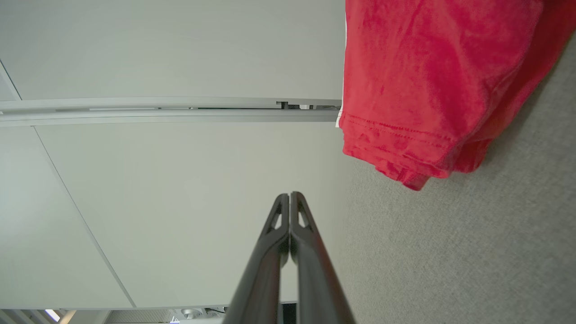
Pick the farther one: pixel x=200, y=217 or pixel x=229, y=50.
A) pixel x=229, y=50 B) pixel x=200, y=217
B)

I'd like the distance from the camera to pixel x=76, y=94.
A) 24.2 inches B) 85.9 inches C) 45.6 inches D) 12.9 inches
A)

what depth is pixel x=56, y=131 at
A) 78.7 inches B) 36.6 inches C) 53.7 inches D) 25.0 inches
D)

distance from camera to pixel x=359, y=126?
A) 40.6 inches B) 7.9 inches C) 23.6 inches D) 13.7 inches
B)

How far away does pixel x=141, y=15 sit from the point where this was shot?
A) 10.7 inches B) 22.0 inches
B)

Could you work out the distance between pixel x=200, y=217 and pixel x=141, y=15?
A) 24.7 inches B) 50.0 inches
A)

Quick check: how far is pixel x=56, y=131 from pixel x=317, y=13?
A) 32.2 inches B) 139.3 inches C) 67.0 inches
A)

